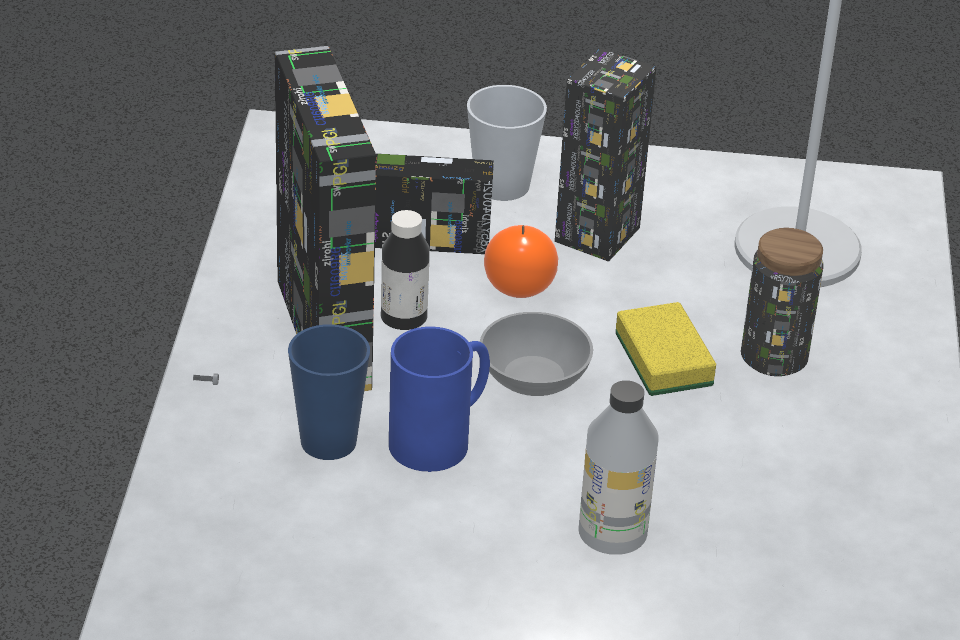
| line length the mug at (433, 397) to the bottle at (618, 473) | 0.20 m. |
| point (118, 432) rearward offset from the bottle at (618, 473) | 1.29 m. |
| the mug at (433, 397) camera distance | 2.21 m. |
